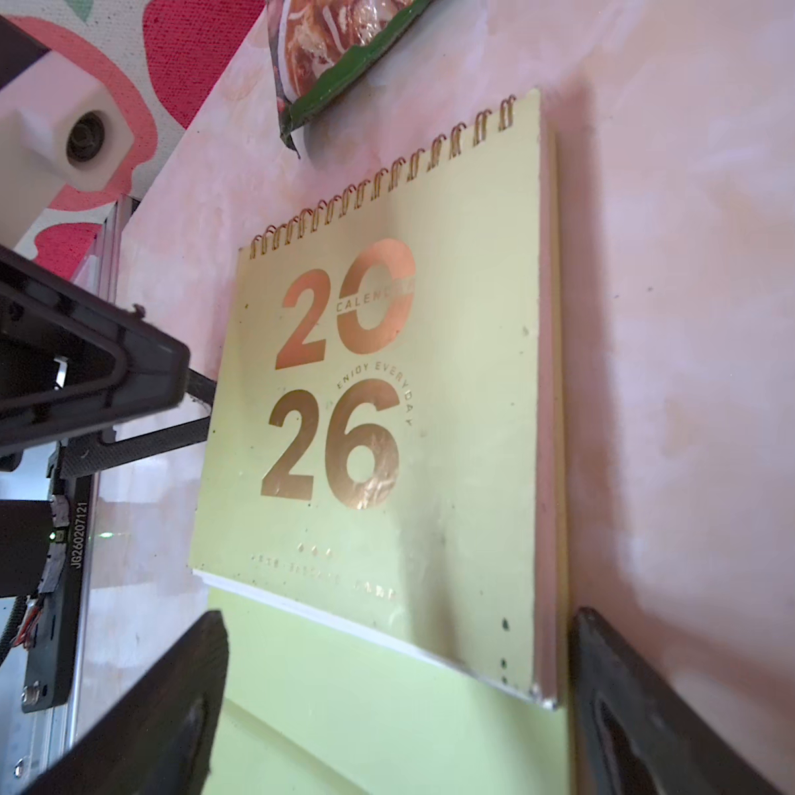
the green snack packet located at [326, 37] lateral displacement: Left 3.0 centimeters.
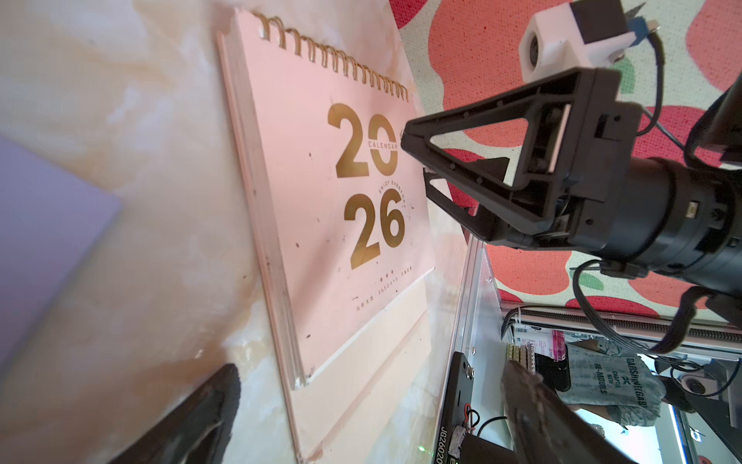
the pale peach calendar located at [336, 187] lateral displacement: Left 1.5 centimeters.
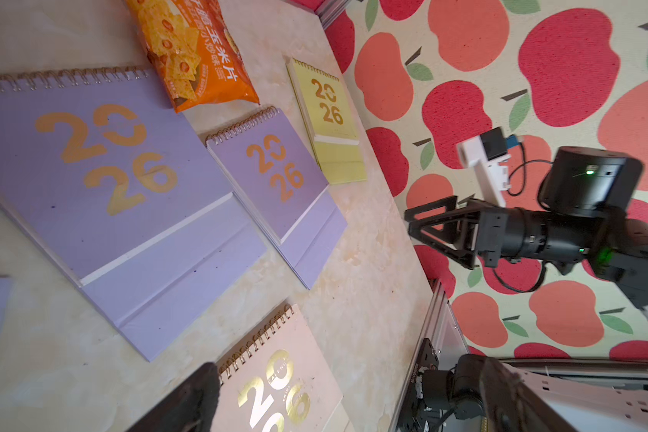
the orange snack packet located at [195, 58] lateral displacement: Left 15.7 centimeters.
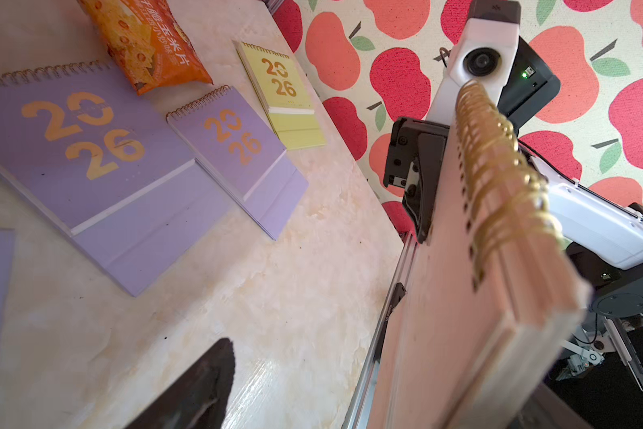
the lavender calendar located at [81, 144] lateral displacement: Left 27.9 centimeters.
